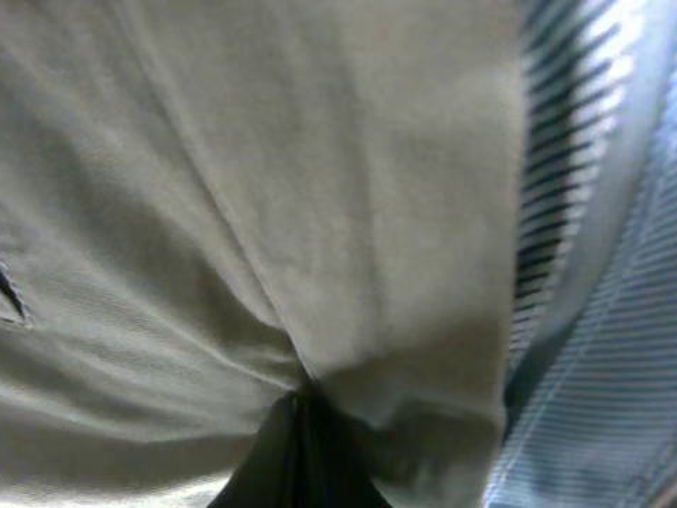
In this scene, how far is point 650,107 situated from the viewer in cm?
5.8

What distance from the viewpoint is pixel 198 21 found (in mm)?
66

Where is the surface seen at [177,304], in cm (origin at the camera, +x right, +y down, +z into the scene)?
(-3.3, 1.0, 9.1)

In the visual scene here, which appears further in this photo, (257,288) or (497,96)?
(257,288)

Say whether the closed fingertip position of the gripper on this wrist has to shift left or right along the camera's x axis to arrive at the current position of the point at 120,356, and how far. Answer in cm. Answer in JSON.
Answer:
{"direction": "left", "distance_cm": 4.4}

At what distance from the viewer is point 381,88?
0.065m

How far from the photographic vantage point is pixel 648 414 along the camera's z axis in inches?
2.87

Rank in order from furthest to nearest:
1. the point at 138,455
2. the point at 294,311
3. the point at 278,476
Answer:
the point at 138,455 > the point at 294,311 > the point at 278,476

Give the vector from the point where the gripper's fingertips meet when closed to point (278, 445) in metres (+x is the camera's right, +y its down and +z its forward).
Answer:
(-0.001, -0.005, -0.024)

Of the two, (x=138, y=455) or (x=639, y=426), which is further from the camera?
(x=138, y=455)

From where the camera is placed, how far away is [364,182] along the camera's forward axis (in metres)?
0.072

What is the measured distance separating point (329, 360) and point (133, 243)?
0.045 m

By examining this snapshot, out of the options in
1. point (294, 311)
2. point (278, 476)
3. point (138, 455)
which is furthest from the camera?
point (138, 455)

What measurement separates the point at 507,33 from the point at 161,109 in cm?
5.3

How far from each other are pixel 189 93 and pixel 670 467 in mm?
94

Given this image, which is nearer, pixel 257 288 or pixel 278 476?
pixel 278 476

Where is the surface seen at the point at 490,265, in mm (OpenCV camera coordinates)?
(24, 2, 74)

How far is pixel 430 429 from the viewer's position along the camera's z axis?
0.297ft

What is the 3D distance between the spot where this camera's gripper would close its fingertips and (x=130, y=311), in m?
0.043

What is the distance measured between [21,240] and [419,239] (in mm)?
82

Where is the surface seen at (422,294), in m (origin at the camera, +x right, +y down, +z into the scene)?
(0.014, 0.007, 0.078)

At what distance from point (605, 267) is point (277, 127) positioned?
54 mm

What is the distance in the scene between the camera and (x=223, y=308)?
0.306 ft

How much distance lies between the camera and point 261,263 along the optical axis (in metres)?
0.083

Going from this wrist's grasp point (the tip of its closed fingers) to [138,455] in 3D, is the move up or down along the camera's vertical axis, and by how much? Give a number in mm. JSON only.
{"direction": "down", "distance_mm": 21}

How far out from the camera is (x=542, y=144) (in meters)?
0.064

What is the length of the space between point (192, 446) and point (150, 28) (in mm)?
98
